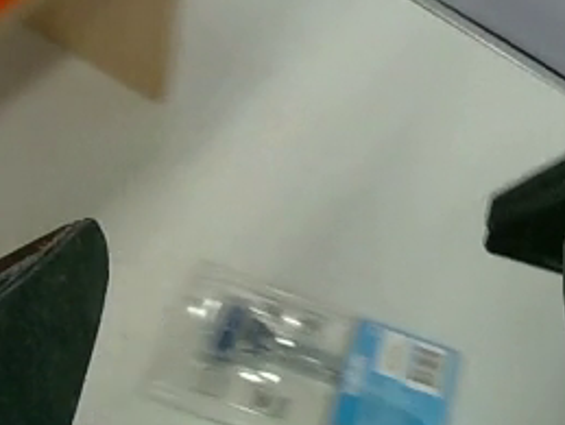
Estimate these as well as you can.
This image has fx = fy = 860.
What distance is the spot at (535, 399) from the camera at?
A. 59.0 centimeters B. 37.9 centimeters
A

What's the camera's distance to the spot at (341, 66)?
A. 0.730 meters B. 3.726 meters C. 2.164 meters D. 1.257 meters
A

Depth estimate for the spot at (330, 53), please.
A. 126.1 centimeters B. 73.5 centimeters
B

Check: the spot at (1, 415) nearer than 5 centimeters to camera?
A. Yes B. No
B

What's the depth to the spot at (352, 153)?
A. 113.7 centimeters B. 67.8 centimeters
B

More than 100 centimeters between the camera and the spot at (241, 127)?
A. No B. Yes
A

